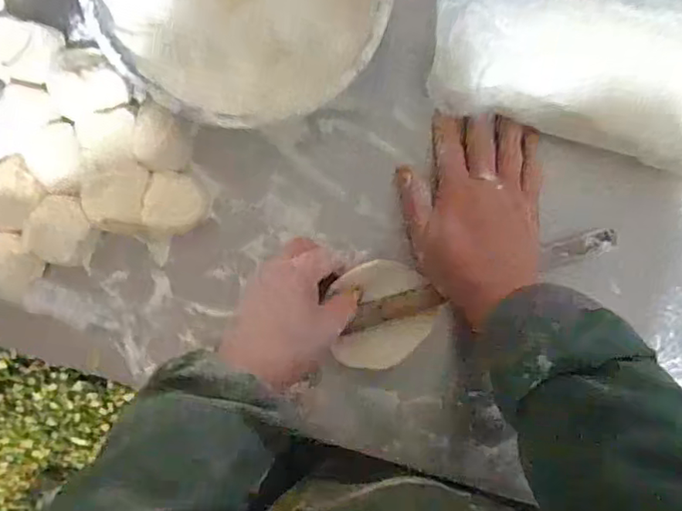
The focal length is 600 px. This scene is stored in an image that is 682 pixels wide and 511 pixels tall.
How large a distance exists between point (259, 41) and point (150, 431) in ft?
0.991

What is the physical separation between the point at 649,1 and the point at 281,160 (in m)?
0.332

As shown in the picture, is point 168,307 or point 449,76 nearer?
point 449,76

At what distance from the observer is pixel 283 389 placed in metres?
0.419

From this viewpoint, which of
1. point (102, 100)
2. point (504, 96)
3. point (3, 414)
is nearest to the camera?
point (504, 96)

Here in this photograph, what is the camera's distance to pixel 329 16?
478 millimetres

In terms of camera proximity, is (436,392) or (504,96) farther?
(436,392)

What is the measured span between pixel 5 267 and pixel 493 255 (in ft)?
1.302

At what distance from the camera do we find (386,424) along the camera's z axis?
534mm

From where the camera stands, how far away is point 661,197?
1.670ft

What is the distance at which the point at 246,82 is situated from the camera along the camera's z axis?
486mm

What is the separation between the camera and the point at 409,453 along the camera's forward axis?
52.9 cm

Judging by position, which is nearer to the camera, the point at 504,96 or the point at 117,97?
the point at 504,96

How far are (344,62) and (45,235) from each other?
281mm

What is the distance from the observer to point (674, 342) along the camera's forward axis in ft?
1.693

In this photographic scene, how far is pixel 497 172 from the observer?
1.593 ft

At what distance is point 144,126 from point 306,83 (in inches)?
5.56

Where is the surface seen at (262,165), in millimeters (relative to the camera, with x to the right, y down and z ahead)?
(-63, -76, 533)

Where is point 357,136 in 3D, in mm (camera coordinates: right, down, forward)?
(19, -102, 528)

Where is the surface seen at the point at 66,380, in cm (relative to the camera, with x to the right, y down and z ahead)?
(-33.8, 16.0, 80.1)

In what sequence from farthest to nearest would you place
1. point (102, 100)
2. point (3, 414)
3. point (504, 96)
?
point (3, 414)
point (102, 100)
point (504, 96)

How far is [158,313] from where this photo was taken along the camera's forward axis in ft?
1.794

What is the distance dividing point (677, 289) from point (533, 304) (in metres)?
0.210
